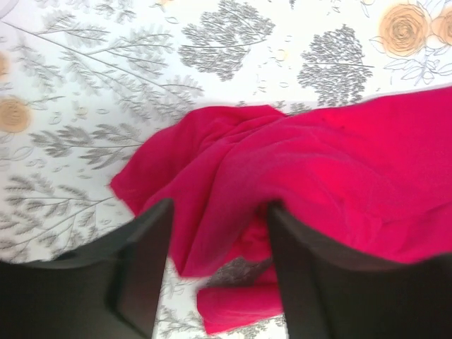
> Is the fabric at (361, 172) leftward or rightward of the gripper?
Right
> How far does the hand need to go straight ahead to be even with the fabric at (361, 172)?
4.8cm
